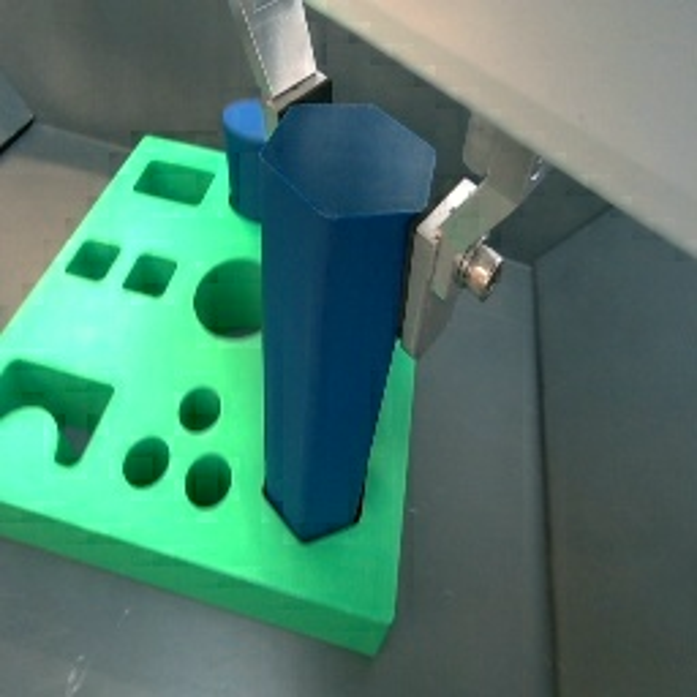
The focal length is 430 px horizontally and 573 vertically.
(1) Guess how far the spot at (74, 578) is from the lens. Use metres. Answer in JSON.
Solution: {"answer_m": 0.216}
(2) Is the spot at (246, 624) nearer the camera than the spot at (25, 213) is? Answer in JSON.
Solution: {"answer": true}
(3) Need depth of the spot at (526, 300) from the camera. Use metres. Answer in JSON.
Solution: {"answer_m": 0.347}
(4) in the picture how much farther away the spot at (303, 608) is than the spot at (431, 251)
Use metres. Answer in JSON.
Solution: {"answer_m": 0.071}
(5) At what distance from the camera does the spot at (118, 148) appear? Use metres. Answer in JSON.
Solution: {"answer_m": 0.404}
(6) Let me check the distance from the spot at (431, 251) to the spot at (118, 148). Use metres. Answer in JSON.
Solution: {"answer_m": 0.396}
